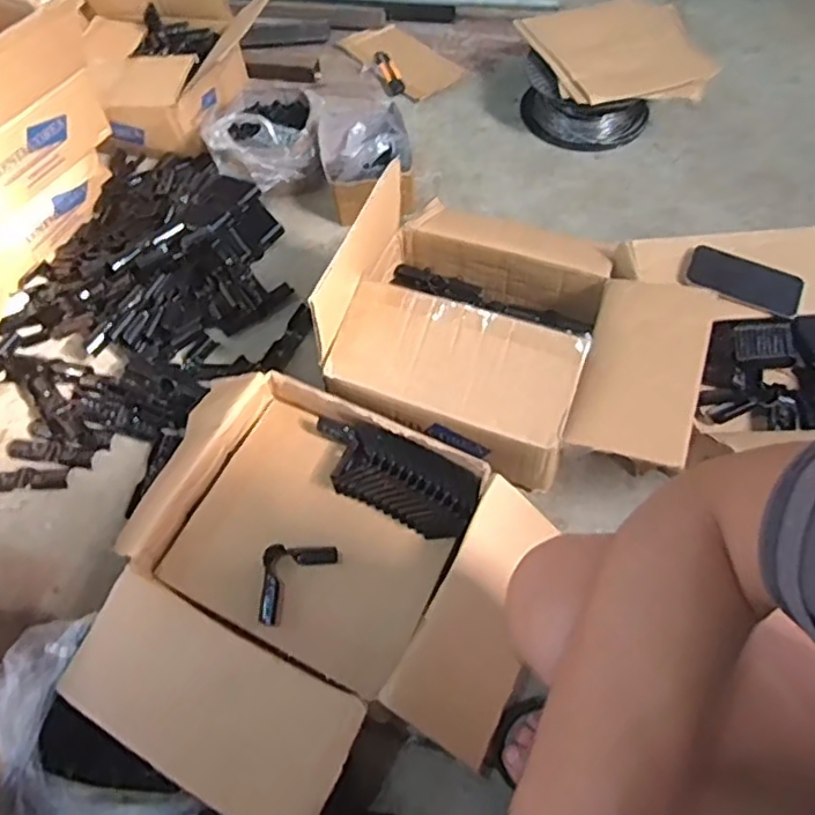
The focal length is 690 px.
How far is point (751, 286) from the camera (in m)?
0.927
